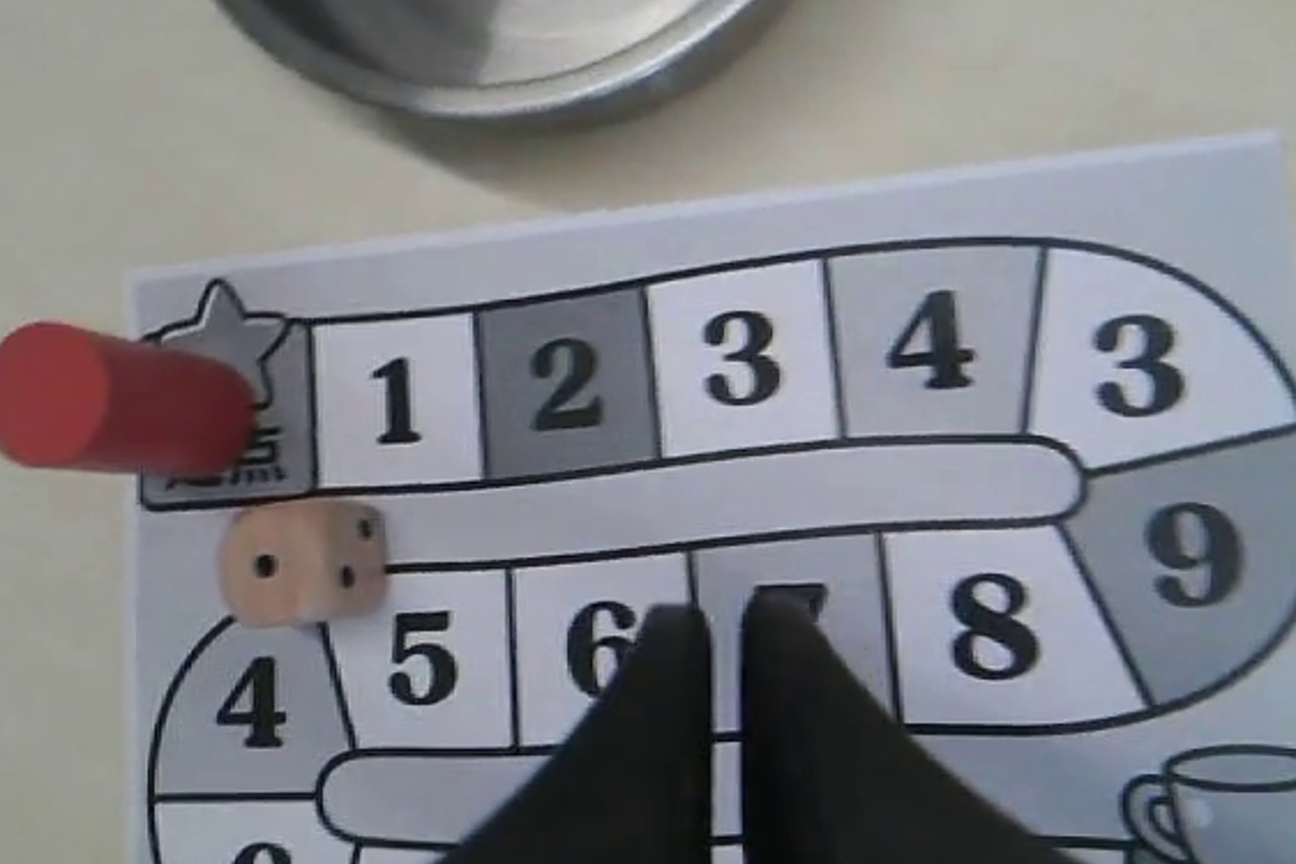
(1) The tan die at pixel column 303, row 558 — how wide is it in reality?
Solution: Just about 3.8 cm.
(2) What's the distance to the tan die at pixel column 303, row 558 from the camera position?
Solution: I'd say 26.5 cm.
